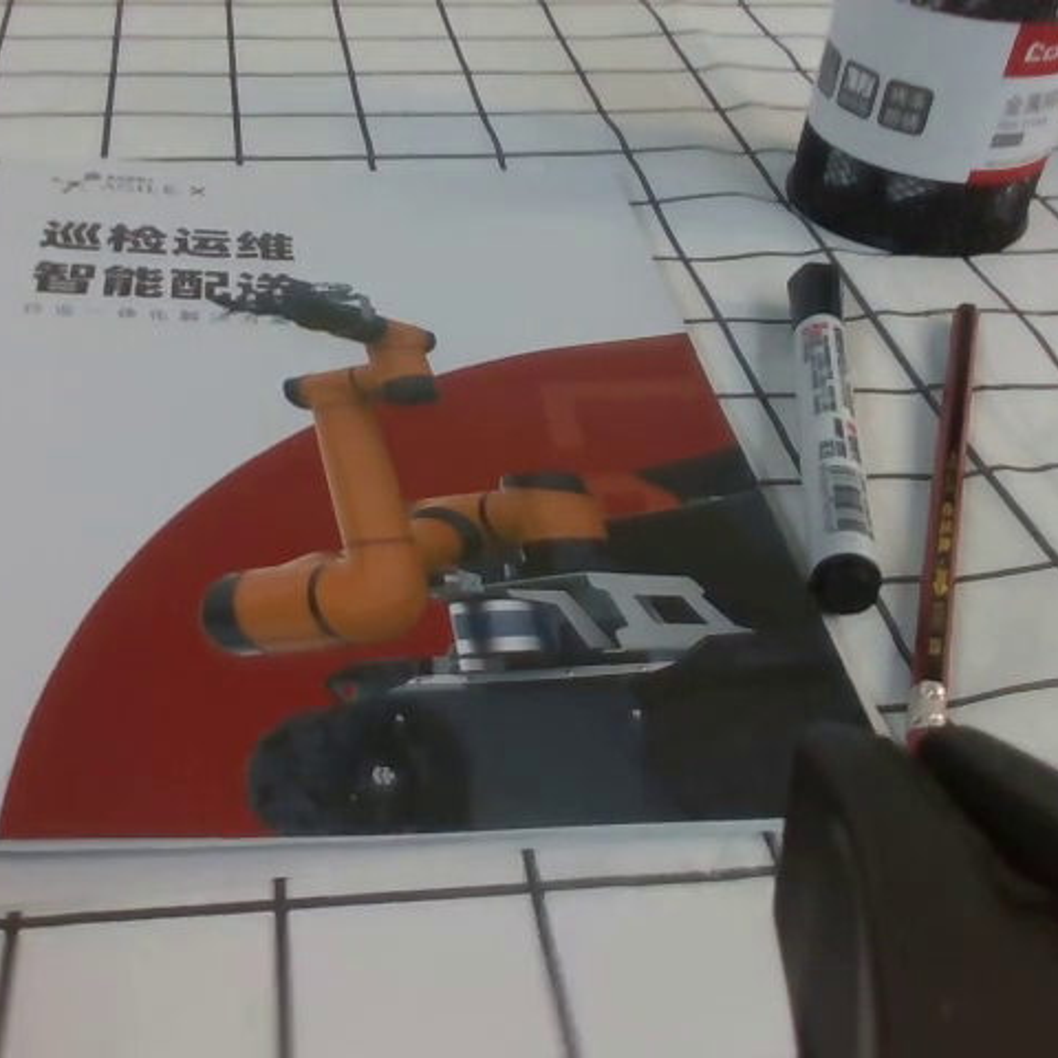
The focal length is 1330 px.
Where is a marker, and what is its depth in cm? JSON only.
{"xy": [836, 433], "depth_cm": 34.4}
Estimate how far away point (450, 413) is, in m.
0.362
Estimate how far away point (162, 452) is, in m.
0.342
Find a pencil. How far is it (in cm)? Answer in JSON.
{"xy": [942, 516], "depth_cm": 33.4}
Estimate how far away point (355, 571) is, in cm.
31.0
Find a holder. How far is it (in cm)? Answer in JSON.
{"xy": [953, 133], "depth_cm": 42.1}
